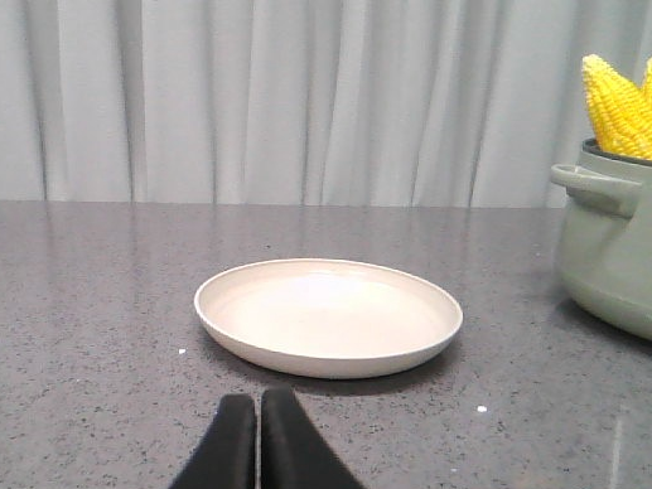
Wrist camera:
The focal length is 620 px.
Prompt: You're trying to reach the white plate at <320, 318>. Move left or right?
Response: From what I can see, right.

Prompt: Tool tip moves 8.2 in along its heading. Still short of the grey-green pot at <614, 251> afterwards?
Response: Yes.

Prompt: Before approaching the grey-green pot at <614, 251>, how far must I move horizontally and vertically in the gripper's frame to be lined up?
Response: It's 26.5 cm right and 7.9 cm down.

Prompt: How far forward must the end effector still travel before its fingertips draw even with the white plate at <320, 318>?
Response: Around 34.5 cm forward.

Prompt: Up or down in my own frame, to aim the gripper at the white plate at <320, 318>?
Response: You'd move down.

